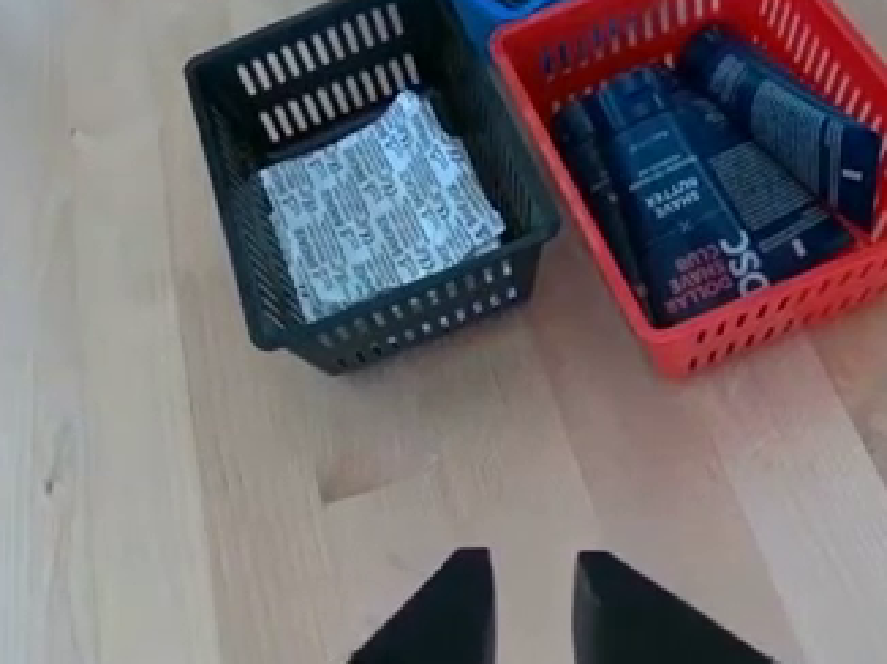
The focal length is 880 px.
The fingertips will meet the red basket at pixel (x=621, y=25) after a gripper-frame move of 5 centimetres to the right, 9 centimetres up and 28 centimetres forward.
